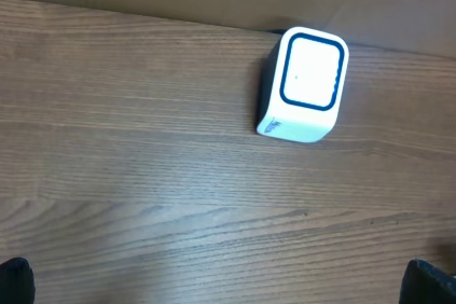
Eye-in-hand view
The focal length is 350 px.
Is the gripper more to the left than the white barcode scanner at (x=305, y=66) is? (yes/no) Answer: yes
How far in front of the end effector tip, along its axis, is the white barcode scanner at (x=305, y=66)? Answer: approx. 34.9 centimeters
